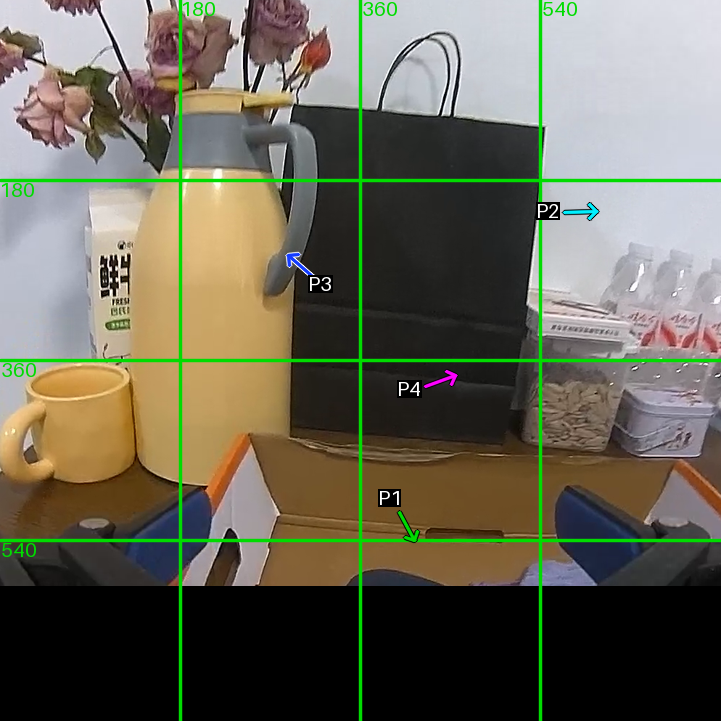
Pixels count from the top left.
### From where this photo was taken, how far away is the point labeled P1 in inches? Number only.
13.9

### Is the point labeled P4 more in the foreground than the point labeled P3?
no

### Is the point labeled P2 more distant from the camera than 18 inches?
yes

